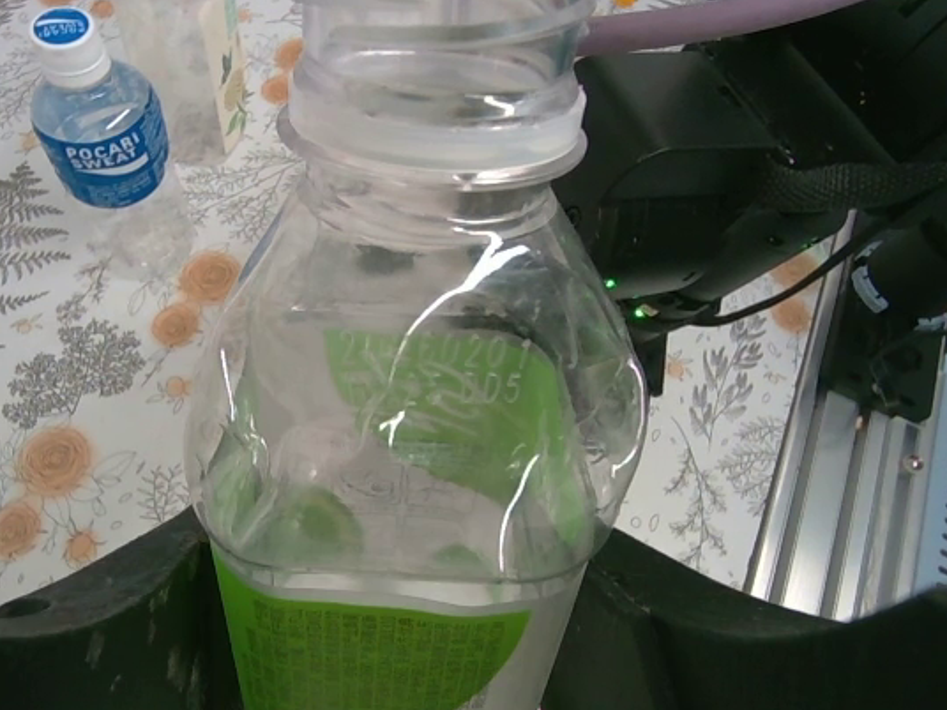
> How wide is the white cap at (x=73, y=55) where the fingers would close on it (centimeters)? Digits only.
2.9
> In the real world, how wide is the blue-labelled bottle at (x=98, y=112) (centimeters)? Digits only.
6.2
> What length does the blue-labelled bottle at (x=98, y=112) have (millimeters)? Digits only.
164
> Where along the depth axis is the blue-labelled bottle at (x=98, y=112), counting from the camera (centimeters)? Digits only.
33.6
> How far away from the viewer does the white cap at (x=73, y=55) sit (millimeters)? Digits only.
312
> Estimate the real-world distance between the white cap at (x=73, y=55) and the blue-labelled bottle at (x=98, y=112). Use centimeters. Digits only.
2.9
